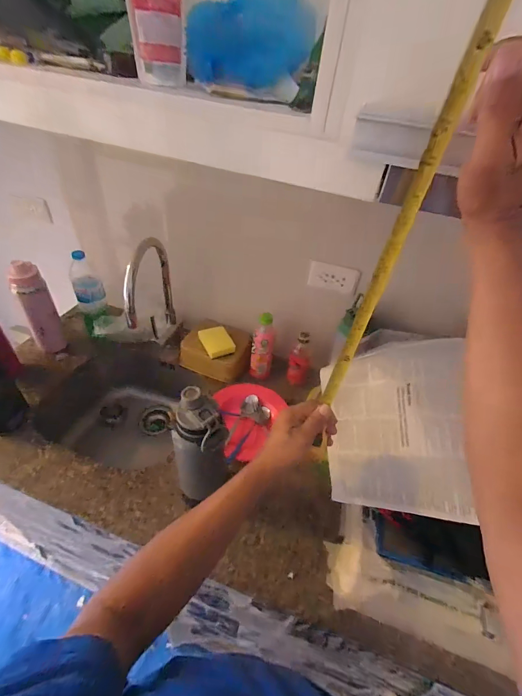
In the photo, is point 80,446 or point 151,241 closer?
point 151,241

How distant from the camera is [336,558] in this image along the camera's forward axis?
2.100 feet

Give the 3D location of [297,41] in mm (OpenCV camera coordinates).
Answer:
(48, -407, 422)

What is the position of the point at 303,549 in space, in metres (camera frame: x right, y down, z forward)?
(0.082, 0.386, 0.617)

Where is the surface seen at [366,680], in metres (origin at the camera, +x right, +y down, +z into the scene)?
(0.246, 0.777, 0.757)

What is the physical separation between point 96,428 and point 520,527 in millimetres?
1035

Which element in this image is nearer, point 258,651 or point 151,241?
point 151,241

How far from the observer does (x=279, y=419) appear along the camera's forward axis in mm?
483

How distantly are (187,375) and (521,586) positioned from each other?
92.7 centimetres

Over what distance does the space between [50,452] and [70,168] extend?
2.450ft

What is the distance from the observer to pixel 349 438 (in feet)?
2.119

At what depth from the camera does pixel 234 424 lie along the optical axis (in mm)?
782

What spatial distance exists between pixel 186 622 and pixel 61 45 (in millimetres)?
1463

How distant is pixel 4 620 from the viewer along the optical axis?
1.202 metres

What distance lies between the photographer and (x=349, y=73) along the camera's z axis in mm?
303

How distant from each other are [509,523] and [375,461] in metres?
0.354

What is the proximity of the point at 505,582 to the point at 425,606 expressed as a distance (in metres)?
0.415

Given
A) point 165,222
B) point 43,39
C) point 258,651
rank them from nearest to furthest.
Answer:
1. point 43,39
2. point 258,651
3. point 165,222

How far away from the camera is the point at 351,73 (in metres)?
0.302

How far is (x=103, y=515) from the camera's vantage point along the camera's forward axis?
650 mm

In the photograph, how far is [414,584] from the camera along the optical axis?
569 millimetres

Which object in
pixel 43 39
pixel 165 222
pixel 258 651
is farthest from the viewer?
pixel 165 222

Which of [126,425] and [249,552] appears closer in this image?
[249,552]
